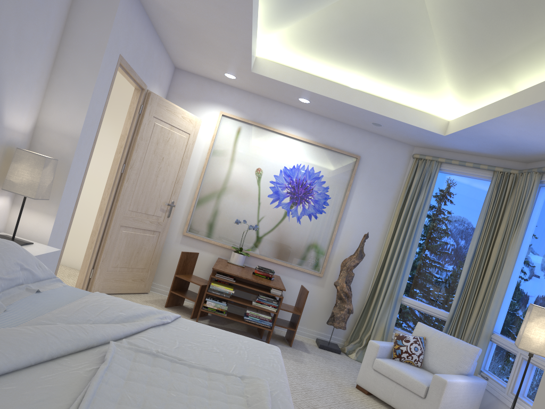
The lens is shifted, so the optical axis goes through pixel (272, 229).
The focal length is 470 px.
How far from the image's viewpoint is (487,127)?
398cm

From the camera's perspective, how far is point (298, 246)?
545 cm

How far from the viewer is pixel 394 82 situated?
4.54 meters

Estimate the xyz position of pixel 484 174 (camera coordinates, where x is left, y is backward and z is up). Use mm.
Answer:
(-2213, -4917, 572)

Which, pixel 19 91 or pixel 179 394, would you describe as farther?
pixel 19 91

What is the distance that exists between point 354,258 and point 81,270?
285 centimetres

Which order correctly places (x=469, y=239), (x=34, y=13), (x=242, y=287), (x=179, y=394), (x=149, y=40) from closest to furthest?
(x=179, y=394)
(x=34, y=13)
(x=149, y=40)
(x=469, y=239)
(x=242, y=287)

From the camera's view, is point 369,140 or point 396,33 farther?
point 369,140

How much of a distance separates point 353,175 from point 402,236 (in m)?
0.89

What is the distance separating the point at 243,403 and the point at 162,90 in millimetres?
4054

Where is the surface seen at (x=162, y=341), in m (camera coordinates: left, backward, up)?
(0.52, -2.24, -0.53)

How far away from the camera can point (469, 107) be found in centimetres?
439

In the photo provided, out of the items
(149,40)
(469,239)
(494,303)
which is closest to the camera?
(149,40)

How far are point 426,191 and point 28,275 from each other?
4.09 metres

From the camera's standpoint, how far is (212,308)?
4538 mm

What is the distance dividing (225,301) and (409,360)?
1.77m

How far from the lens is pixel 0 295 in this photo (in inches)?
86.5

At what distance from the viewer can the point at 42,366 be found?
5.42 feet

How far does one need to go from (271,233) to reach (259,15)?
239cm

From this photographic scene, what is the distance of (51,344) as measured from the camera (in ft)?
5.71

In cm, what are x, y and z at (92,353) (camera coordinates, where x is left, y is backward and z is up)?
(72, -188, -49)

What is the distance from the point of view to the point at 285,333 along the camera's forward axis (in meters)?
5.39

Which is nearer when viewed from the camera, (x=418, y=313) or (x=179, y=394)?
(x=179, y=394)
